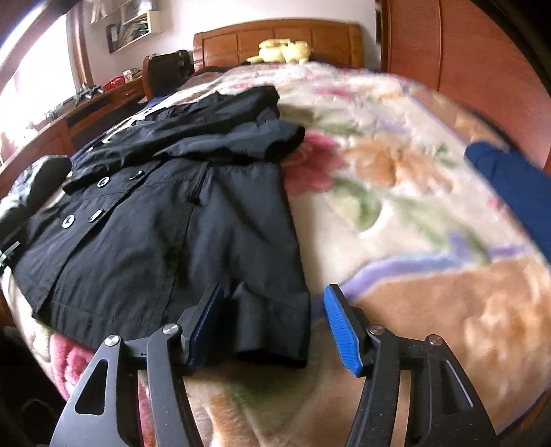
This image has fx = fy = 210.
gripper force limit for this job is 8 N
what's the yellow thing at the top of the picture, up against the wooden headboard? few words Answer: a yellow plush-looking item
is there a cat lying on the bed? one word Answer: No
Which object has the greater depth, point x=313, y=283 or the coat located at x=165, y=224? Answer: The coat located at x=165, y=224
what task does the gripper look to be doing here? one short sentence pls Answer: It looks like it's handling or folding a piece of clothing laid out on a bed.
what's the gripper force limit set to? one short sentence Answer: The gripper force limit is 8 N.
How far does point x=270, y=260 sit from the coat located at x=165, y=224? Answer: 99 mm
